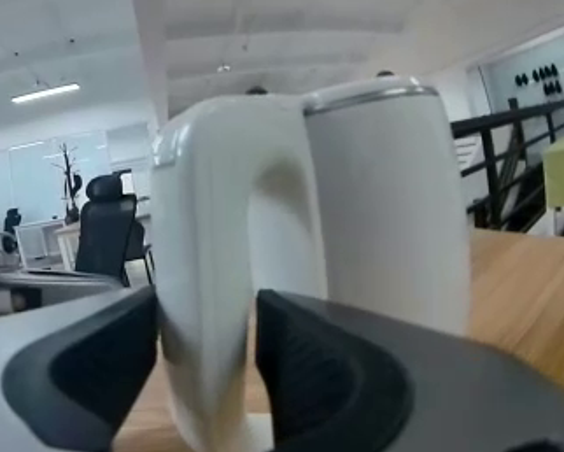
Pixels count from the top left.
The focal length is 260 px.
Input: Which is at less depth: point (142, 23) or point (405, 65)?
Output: Point (142, 23).
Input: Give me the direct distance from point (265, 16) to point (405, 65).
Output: Around 13.1 feet.
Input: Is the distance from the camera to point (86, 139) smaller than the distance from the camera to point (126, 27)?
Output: Nope.
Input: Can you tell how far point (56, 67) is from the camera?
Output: Around 10.2 feet.
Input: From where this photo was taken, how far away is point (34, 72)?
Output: Around 9.6 feet.
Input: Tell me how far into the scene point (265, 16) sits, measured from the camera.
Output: Around 13.2 feet.
